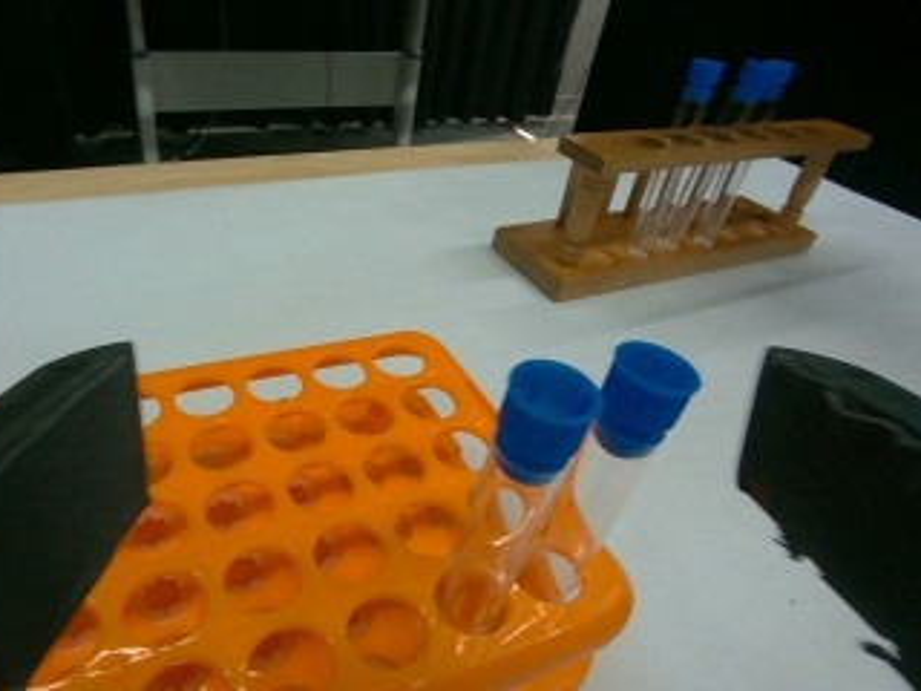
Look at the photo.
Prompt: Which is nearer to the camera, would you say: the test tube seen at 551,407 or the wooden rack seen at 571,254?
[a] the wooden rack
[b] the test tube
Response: b

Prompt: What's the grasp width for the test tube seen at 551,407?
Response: 14 millimeters

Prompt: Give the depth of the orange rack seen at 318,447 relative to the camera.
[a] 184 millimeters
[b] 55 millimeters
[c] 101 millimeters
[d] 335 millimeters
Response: a

